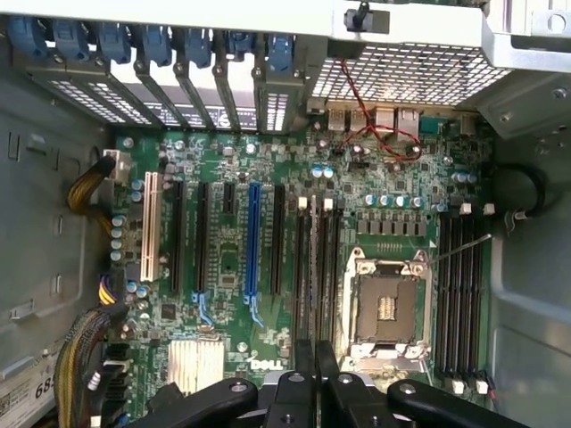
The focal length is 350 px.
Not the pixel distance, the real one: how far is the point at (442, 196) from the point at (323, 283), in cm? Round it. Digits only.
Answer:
13
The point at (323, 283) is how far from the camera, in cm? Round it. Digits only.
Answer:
29
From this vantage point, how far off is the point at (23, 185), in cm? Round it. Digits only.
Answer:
19
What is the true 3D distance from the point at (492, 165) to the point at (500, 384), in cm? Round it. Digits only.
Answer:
18
